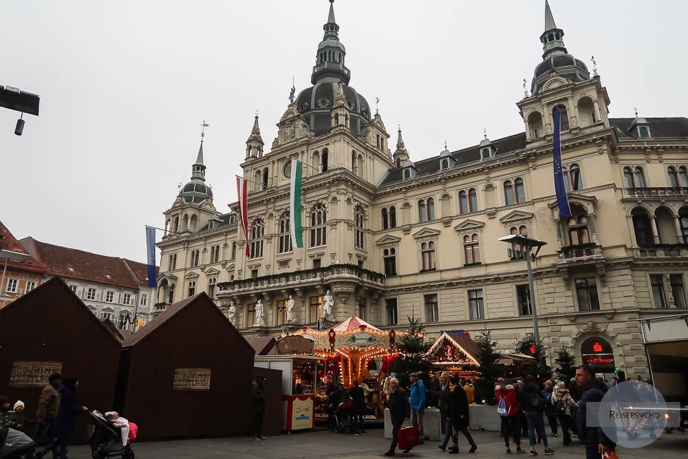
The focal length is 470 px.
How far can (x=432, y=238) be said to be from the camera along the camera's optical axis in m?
37.9

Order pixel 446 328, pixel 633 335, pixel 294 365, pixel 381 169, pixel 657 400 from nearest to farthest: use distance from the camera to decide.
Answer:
pixel 657 400, pixel 294 365, pixel 633 335, pixel 446 328, pixel 381 169

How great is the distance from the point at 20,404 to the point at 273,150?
3686cm

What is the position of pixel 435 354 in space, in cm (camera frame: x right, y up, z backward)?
(472, -643, -2395)

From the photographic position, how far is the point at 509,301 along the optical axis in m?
33.0

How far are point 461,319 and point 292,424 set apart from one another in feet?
67.4

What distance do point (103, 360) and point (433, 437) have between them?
1053cm

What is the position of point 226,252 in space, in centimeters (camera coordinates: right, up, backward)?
(-1291, -258, -5134)

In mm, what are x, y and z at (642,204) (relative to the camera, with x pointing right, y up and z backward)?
(19911, 1696, -31062)

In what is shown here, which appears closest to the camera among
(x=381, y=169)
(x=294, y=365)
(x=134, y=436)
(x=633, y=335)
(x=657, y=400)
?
(x=134, y=436)

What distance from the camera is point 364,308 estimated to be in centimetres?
3788

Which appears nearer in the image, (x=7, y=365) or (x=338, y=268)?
(x=7, y=365)

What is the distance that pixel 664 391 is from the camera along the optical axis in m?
12.7

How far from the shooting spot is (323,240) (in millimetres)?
39344

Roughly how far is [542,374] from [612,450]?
16598 mm

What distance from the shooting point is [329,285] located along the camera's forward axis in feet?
119

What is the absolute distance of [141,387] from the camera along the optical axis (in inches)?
539

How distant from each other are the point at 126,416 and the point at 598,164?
3122cm

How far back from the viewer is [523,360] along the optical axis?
78.8 ft

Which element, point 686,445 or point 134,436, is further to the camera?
point 686,445

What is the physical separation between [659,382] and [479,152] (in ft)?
99.0

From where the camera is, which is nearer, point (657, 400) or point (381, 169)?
point (657, 400)

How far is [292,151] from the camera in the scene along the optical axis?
44.2m
